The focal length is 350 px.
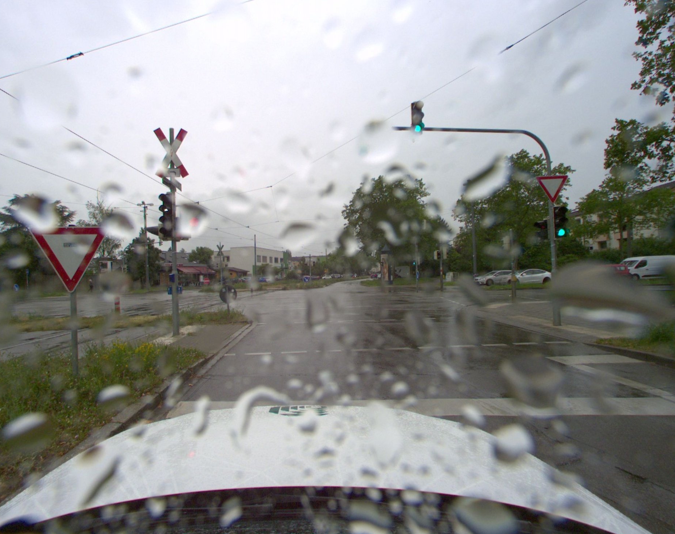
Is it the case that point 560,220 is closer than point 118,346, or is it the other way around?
point 118,346

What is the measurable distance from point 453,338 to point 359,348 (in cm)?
242

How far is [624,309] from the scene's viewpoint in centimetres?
1229

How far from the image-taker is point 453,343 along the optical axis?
782 cm

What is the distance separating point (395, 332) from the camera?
30.1 ft

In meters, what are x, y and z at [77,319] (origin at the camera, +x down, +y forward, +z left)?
(1.91, 11.77, 9.54)

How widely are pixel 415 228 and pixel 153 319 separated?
144 feet

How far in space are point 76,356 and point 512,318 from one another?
11.3 meters

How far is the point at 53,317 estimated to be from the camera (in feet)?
40.9

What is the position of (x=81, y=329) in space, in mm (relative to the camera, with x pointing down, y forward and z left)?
(1901, 9909, 7886)

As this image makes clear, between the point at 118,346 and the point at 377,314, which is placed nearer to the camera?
the point at 118,346

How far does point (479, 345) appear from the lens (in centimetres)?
767

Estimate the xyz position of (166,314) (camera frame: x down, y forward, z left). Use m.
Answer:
(1.50, 10.75, 5.55)

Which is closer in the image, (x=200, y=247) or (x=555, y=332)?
(x=555, y=332)

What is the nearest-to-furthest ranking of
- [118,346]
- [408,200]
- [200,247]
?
1. [118,346]
2. [408,200]
3. [200,247]

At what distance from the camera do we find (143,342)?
5.21 metres

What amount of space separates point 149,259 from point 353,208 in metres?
30.4

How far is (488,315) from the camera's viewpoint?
41.2 feet

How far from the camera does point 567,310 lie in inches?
501

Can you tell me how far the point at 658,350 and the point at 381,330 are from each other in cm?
505

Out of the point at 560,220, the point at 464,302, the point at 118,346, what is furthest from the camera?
the point at 560,220

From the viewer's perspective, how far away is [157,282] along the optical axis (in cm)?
5990

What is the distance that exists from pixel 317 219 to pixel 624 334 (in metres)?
29.5
